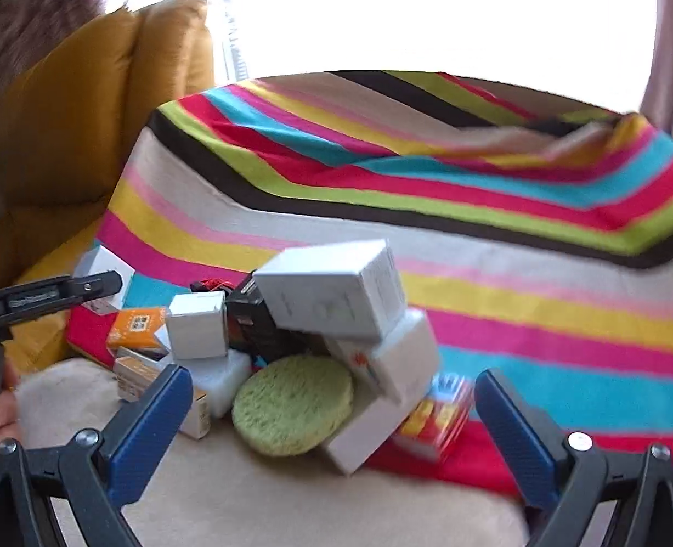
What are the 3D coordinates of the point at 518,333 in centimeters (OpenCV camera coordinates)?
(16.5, 5.5, 27.2)

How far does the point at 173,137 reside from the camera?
427 millimetres

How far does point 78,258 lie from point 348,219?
0.392 meters

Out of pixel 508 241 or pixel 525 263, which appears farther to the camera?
pixel 508 241

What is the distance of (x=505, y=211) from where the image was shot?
1.392ft

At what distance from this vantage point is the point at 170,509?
124mm

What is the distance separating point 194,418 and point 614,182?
632 mm

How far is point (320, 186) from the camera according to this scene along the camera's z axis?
1.661ft

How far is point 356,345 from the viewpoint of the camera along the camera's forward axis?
0.175 meters

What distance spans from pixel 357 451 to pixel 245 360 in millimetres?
96

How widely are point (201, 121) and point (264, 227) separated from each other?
0.221 metres

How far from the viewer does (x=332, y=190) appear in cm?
49.4

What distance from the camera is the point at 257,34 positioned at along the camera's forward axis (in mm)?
631

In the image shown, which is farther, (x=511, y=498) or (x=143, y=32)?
(x=143, y=32)

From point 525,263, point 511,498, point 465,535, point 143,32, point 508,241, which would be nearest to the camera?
point 465,535

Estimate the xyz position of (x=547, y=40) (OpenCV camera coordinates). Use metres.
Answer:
(0.391, -0.429, 0.420)

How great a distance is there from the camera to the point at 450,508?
155 millimetres

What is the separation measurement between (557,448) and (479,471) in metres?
0.159

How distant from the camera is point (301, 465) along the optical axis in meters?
0.173

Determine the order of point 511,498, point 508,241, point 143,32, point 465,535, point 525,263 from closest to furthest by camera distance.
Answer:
point 465,535
point 511,498
point 525,263
point 508,241
point 143,32

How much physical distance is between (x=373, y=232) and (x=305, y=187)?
0.525 feet

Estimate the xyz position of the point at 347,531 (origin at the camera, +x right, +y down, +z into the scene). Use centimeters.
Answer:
(0.6, 12.6, 12.9)

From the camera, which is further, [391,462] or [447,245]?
[447,245]
